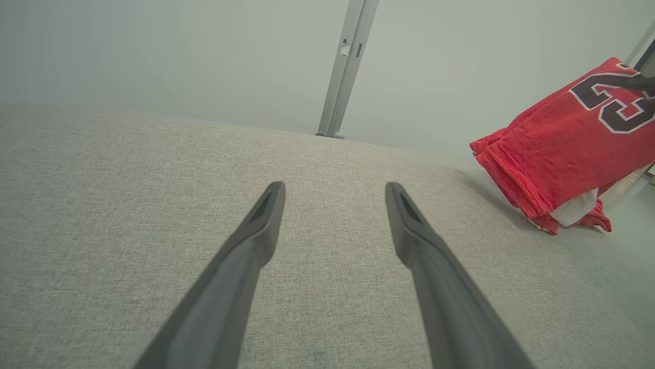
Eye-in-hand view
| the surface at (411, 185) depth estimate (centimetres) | 34.8 |
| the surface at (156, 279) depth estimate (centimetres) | 16.4 |
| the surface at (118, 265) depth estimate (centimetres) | 16.3 |
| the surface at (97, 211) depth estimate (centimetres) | 19.1 |
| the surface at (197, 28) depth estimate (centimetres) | 51.8 |
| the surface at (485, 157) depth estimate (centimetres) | 39.4 |
